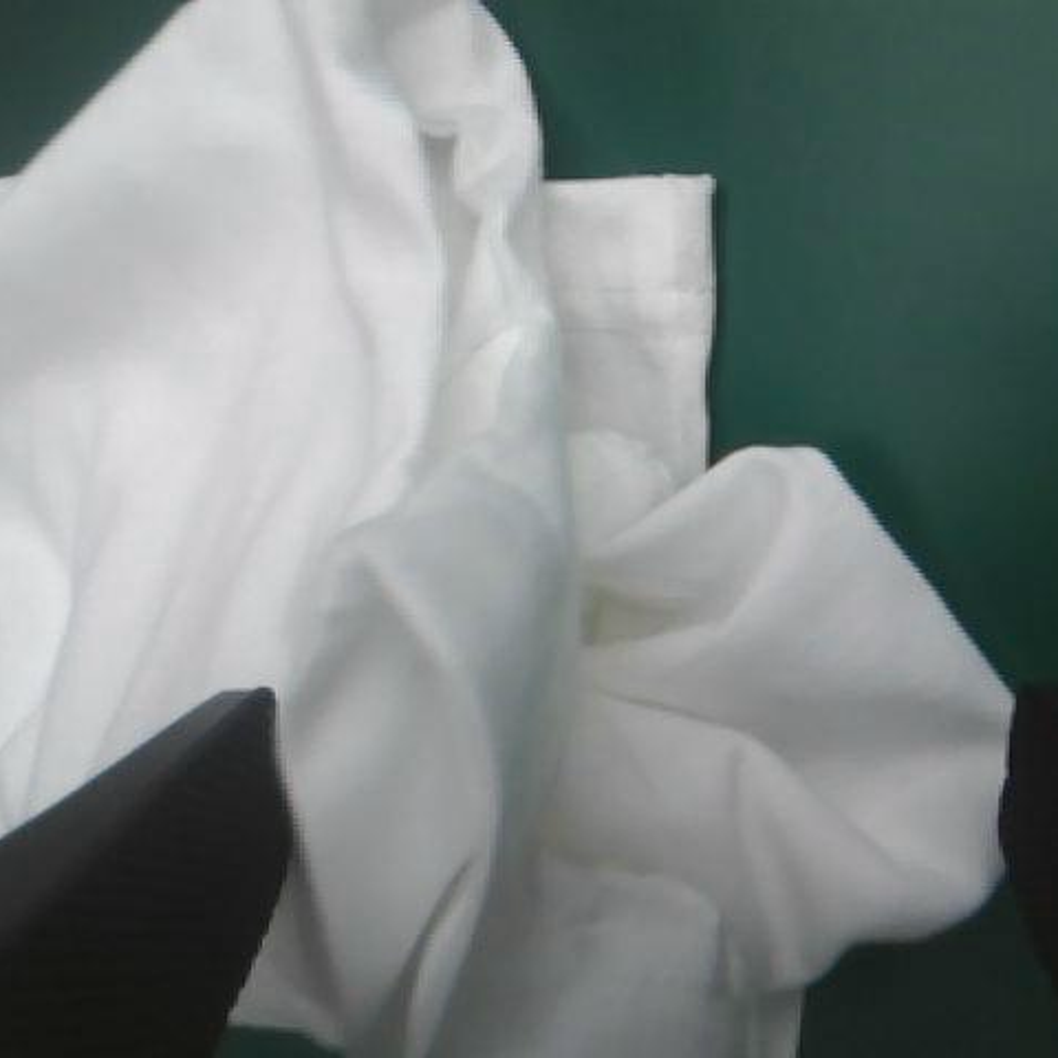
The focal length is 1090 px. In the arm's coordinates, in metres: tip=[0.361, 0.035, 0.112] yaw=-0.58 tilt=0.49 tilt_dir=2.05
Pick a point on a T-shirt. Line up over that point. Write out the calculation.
T-shirt: at (188, 395)
Where the gripper would land: (718, 696)
Offset right in the image ~ -0.089 m
Offset up in the image ~ 0.036 m
Image right, in the arm's axes = (cos(yaw), sin(yaw)) = (cos(-0.58), sin(-0.58)) = (0.836, -0.548)
Image up, in the arm's axes = (-sin(yaw), cos(yaw)) = (0.548, 0.836)
Move = offset right * image right + offset up * image up = -0.089 * (0.836, -0.548) + 0.036 * (0.548, 0.836) = (-0.055, 0.079) m
Goal = tip + move = (0.361, 0.035) + (-0.055, 0.079) = (0.306, 0.114) m
Distance to move = sqrt((-0.055)**2 + 0.079**2) = 0.096 m
Lined up to begin with (within 0.02 m)? 0.096 >= 0.02, so no
